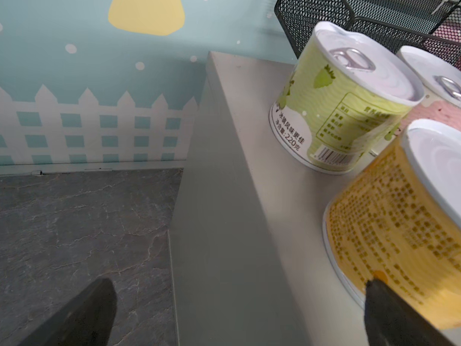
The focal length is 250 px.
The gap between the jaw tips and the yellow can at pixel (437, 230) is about 77 mm.
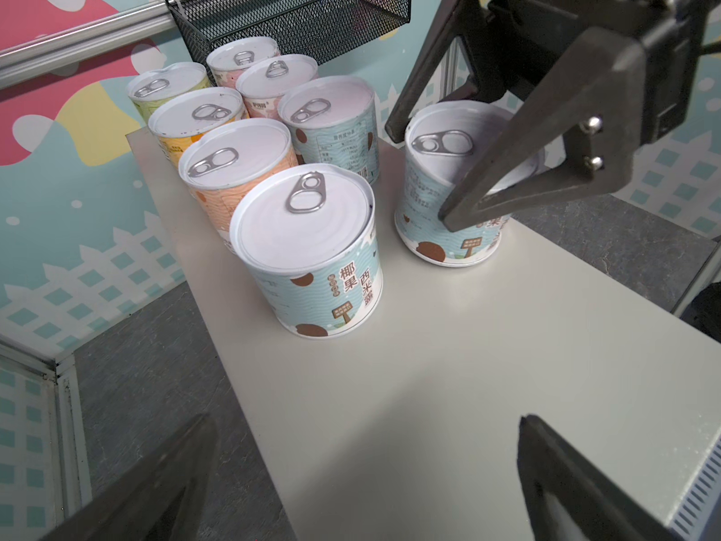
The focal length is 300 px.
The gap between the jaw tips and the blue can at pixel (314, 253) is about 75 mm.
